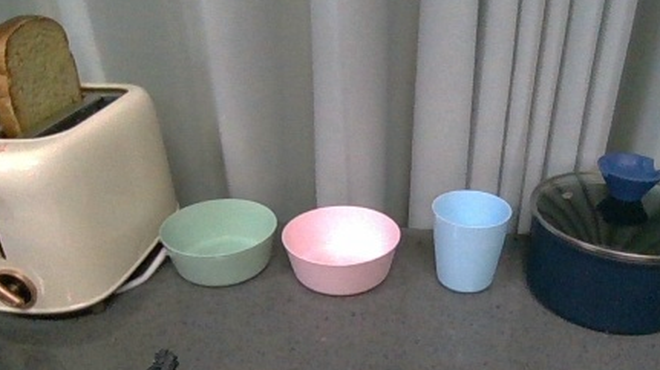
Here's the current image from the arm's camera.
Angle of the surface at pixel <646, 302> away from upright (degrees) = 5
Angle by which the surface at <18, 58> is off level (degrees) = 89
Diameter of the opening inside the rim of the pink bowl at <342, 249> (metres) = 0.10
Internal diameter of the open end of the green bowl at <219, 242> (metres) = 0.11
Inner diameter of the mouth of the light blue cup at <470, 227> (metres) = 0.07
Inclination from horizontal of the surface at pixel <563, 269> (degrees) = 85
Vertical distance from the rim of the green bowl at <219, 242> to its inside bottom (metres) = 0.04
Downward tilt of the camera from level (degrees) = 25
